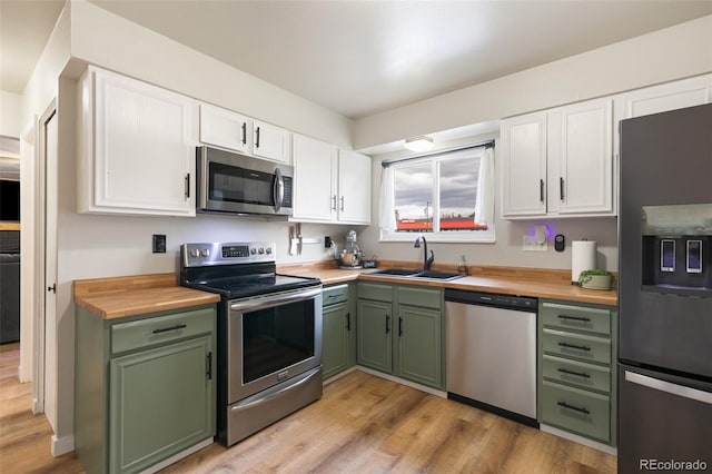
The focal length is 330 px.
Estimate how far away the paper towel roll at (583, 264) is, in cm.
233.6
